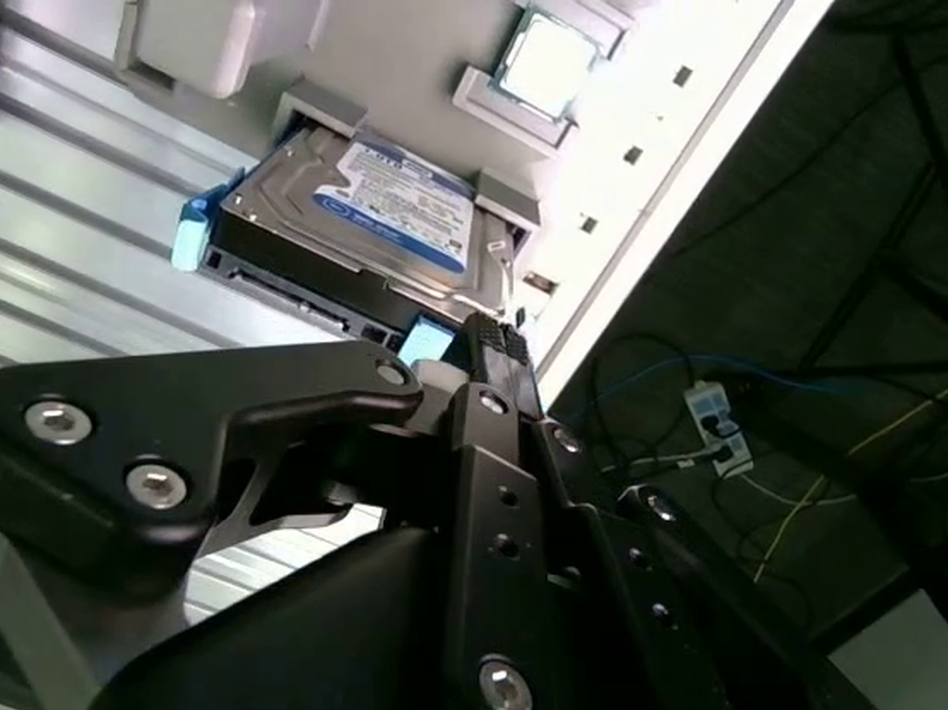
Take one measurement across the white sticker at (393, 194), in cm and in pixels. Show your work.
Real size ≈ 5.8 cm
Opposite edges: (337, 167), (469, 232)
Size in pixels = √((469 - 337)² + (232 - 167)²) = 147 px
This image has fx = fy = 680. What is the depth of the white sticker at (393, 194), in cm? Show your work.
Depth = focal length · real size / size in pixels = 680 · 5.8 / 147 = 26.8 cm
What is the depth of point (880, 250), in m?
1.16
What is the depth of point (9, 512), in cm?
6.8
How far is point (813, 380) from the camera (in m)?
1.26
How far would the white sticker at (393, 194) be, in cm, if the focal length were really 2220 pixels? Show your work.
Depth = focal length · real size / size in pixels = 2220 · 5.8 / 147 = 87.6 cm
